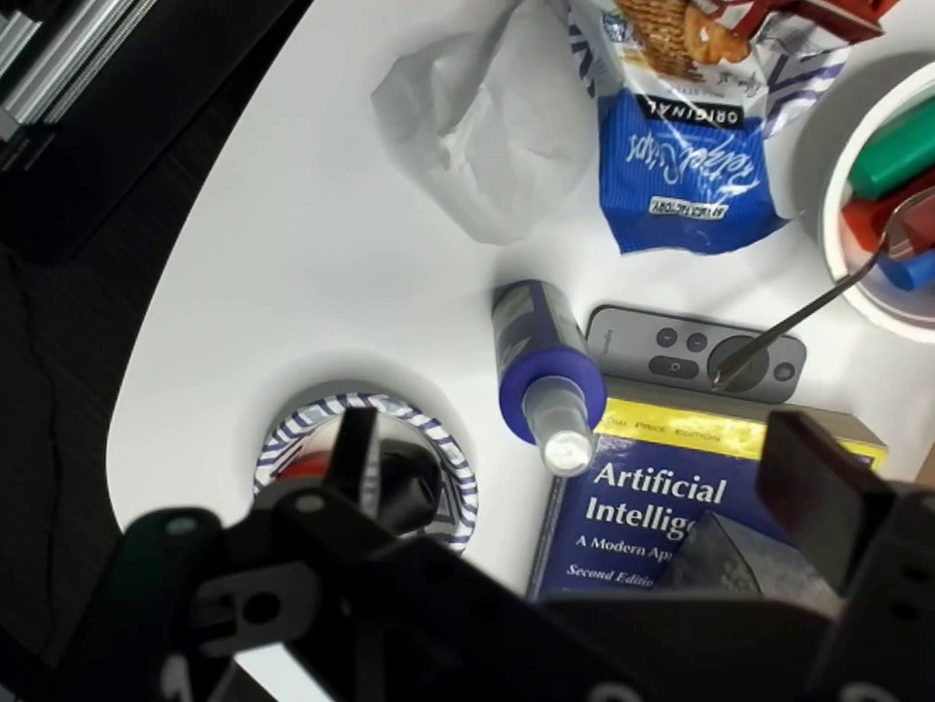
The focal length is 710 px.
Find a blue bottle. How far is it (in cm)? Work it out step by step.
Pixel: (547, 369)
Opposite edges: (497, 401), (589, 356)
Size in pixels = √((589 − 497)² + (401 − 356)²) = 102 px
Physical size ≈ 4.7 cm
Depth = focal length × physical size ÷ size in pixels = 710 × 4.7 ÷ 102 = 32.7 cm
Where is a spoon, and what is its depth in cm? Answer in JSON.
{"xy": [924, 229], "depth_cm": 39.6}
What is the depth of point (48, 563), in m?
1.536
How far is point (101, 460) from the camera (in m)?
1.441
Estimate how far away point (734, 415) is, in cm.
43.6
